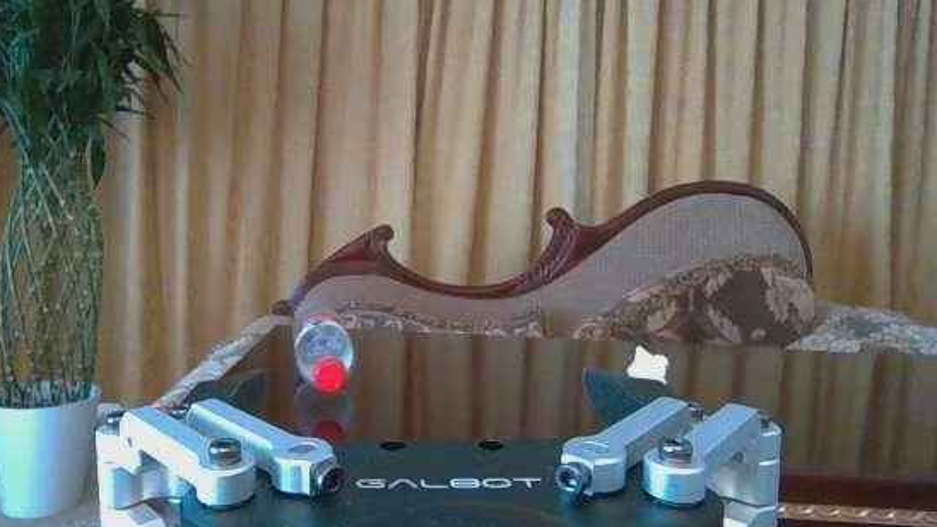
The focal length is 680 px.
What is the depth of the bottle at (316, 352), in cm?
71.5
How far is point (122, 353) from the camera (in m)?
2.701
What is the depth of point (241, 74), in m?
2.667
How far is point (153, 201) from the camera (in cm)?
270.0
